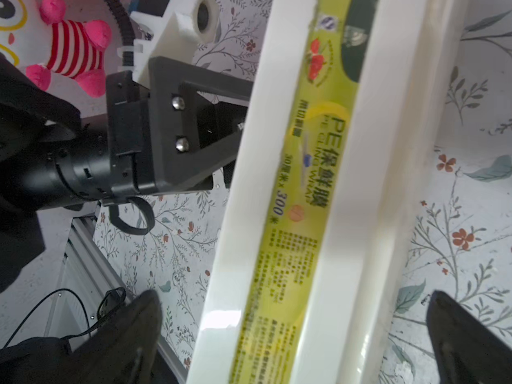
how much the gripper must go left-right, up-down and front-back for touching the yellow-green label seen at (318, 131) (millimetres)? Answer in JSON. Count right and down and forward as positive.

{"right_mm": 8, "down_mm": -48, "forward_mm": 34}

